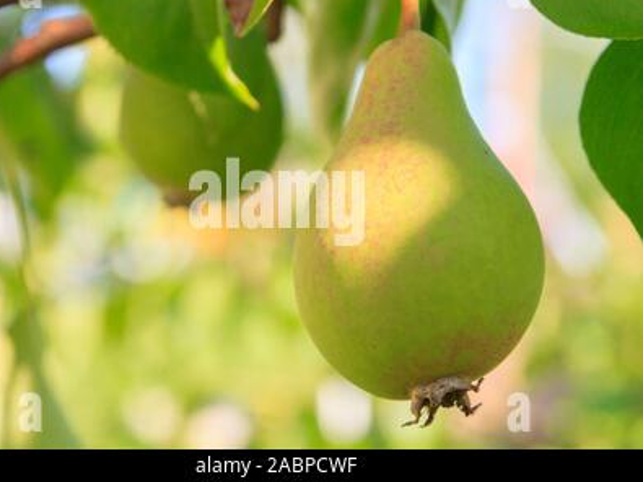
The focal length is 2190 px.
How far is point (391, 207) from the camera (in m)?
0.54
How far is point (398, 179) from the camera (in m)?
0.54
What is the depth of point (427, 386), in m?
0.55
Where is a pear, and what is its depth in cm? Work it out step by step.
Position in the image: (422, 240)
Edge pixels: (415, 31), (419, 409)
Size in the image = sqrt((419 - 415)^2 + (409 - 31)^2) = 378 px
Actual size: about 9.3 cm
Depth = focal length * actual size / size in the image = 2190 * 9.3 / 378 = 53.9 cm
